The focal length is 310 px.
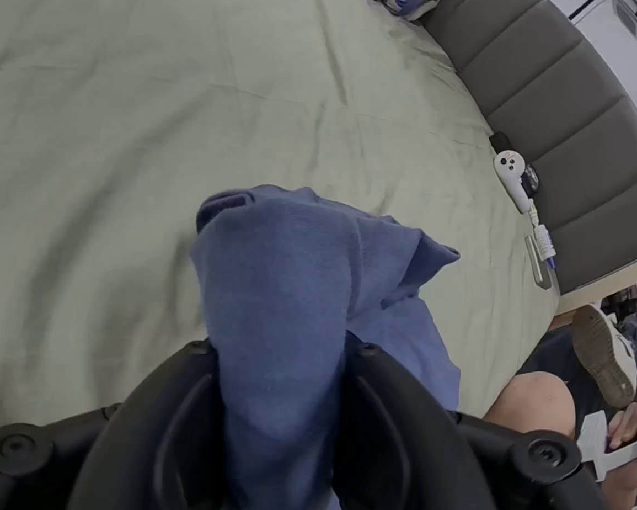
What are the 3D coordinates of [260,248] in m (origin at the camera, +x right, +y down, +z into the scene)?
(-0.017, -0.002, 0.092)

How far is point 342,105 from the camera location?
319mm

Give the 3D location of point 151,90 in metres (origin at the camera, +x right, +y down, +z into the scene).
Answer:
(-0.123, -0.118, 0.186)

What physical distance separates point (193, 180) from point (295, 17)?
1.063 ft

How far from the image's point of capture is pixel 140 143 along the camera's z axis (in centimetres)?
17.1

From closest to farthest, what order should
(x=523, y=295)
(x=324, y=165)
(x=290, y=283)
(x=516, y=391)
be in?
(x=290, y=283) → (x=324, y=165) → (x=516, y=391) → (x=523, y=295)

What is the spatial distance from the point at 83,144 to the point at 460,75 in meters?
0.881

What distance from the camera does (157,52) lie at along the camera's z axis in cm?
19.8

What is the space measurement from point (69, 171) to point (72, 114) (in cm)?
4.5

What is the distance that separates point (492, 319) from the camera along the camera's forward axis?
1.168 feet

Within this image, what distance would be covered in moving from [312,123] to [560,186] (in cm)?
62.5

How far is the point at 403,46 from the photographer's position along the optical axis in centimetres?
54.3

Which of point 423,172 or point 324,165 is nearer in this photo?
point 324,165

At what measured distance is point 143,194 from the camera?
164 mm

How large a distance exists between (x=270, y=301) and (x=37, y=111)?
19.5 centimetres

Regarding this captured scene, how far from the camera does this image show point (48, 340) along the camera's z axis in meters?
0.112

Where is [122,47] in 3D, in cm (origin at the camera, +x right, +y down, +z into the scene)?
(-15.8, -16.2, 17.8)

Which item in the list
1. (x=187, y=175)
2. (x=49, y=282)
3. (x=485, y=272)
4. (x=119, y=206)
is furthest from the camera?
(x=485, y=272)

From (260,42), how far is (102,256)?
275 millimetres

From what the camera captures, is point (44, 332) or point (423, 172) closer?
point (44, 332)

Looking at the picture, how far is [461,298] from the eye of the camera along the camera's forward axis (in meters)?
0.326

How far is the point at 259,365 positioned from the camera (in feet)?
0.289

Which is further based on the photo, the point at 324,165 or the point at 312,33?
the point at 312,33
